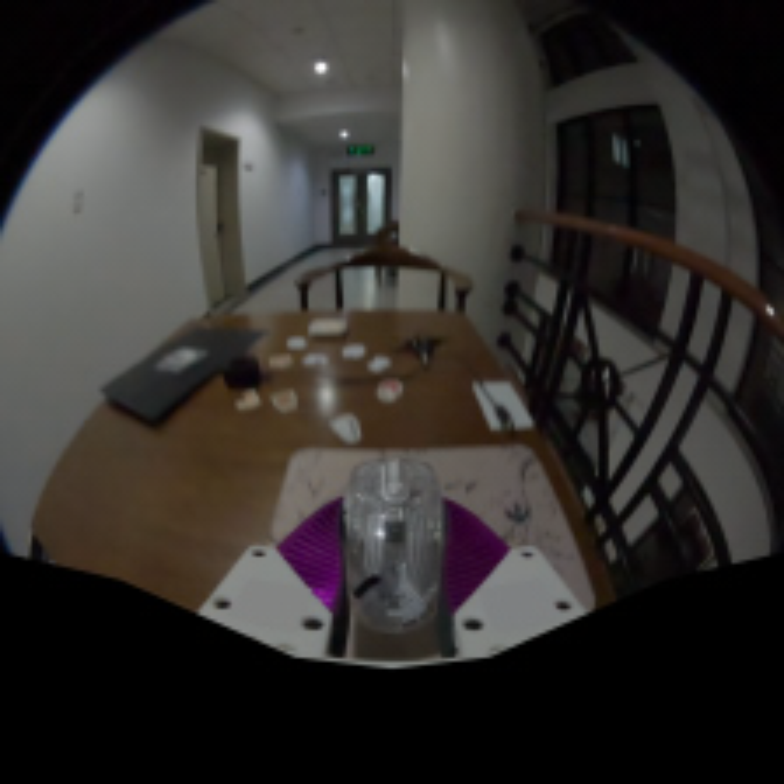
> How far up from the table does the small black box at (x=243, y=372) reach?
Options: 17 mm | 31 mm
31 mm
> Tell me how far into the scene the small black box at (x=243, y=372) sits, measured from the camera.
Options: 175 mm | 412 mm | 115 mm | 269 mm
412 mm
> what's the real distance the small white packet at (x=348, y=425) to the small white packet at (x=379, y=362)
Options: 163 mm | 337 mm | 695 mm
163 mm
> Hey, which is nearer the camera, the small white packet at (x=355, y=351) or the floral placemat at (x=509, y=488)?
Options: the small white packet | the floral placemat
the floral placemat
